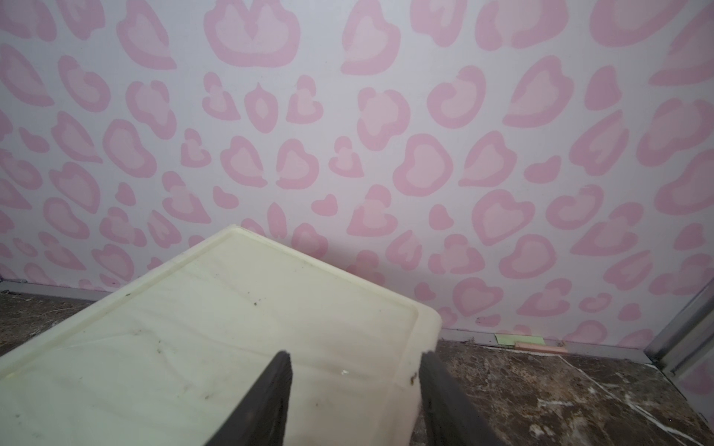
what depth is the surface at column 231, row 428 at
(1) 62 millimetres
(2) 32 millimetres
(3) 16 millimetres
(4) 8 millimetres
(1) 62 millimetres
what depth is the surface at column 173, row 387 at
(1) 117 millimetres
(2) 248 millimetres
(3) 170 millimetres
(1) 117 millimetres
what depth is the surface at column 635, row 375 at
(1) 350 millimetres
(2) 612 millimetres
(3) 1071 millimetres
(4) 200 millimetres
(1) 350 millimetres
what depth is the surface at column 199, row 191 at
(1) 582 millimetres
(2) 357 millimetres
(2) 357 millimetres
